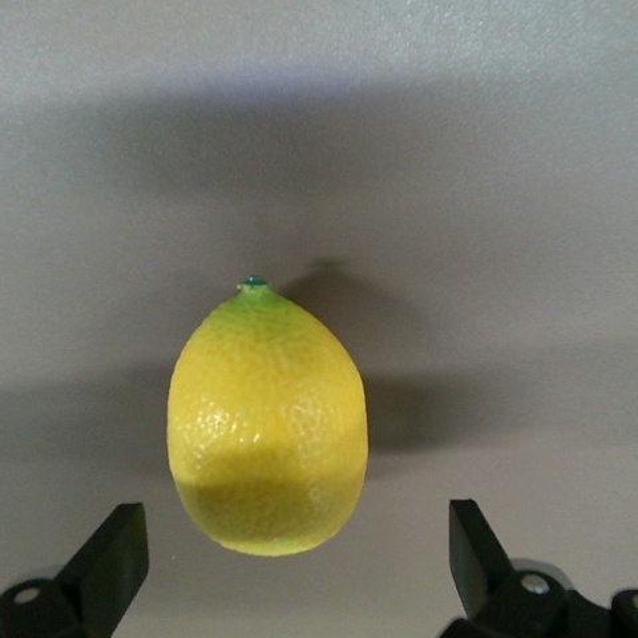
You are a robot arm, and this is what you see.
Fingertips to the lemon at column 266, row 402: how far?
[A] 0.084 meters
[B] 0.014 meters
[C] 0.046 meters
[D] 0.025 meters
[C] 0.046 meters

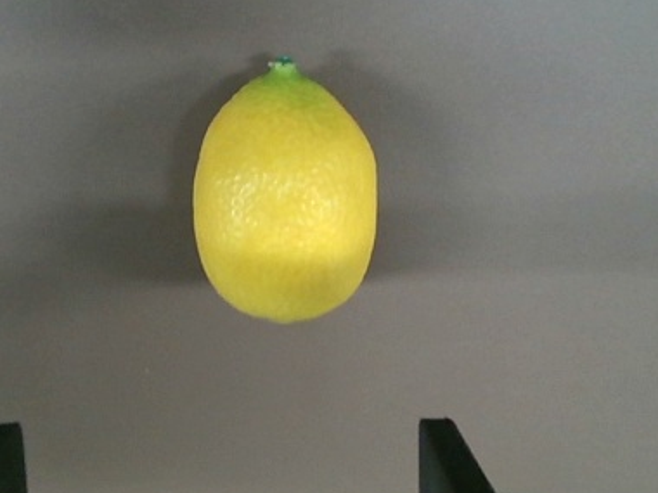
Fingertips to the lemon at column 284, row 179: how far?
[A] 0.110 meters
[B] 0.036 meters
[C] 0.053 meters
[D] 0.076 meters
[D] 0.076 meters

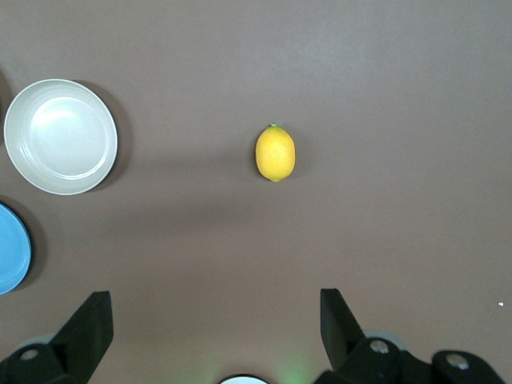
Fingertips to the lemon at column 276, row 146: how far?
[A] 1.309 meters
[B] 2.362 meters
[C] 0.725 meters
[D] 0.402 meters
[D] 0.402 meters

